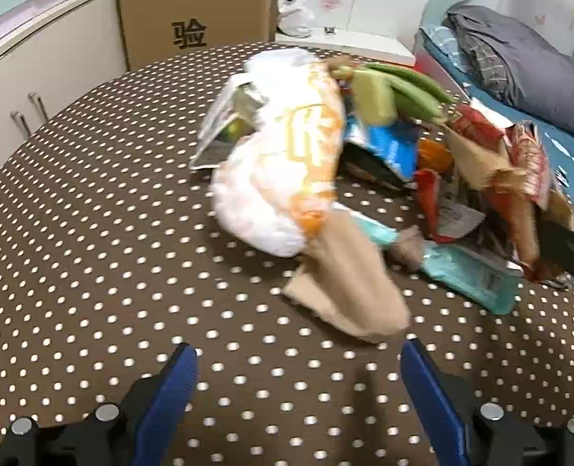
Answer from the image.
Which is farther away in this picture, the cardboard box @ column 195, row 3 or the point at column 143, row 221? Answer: the cardboard box @ column 195, row 3
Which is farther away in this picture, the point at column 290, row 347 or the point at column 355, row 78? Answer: the point at column 355, row 78
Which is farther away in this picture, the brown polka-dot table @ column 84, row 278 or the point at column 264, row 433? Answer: the brown polka-dot table @ column 84, row 278
